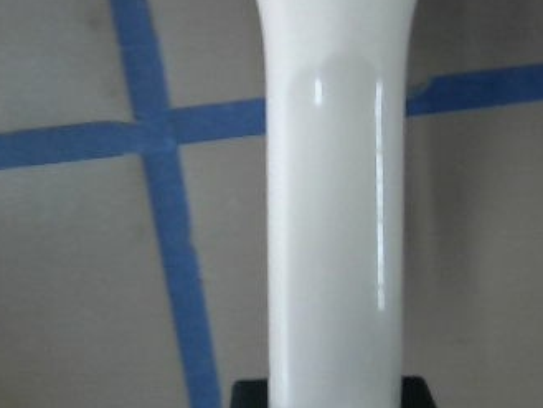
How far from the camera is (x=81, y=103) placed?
190 millimetres

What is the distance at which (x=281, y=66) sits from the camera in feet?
0.42

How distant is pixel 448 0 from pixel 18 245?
0.419 feet

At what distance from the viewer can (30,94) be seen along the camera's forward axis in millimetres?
188

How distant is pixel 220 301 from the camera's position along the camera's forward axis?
0.712ft

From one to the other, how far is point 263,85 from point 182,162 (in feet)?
0.10

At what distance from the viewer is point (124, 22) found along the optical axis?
0.18 m

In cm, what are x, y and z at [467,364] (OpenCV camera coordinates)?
(5.8, 4.7, 23.1)

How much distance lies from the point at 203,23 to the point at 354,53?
69 millimetres

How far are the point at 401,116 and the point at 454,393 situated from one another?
0.13 metres

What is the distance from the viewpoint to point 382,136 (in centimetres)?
12.7

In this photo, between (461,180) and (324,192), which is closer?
(324,192)

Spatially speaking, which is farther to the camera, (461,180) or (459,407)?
(459,407)

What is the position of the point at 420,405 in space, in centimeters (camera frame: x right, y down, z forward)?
(2.8, 3.8, 14.7)

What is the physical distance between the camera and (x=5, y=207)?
0.660 feet

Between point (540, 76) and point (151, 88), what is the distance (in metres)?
0.10

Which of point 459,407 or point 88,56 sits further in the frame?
point 459,407

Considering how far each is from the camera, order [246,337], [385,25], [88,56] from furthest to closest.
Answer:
[246,337] > [88,56] > [385,25]

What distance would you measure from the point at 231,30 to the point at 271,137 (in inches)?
2.39

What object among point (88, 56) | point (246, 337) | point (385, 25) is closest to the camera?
point (385, 25)

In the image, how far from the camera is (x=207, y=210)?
0.671ft

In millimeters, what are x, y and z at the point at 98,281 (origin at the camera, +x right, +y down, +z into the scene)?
(-48, 21, 212)

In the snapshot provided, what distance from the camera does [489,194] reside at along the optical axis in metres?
0.21
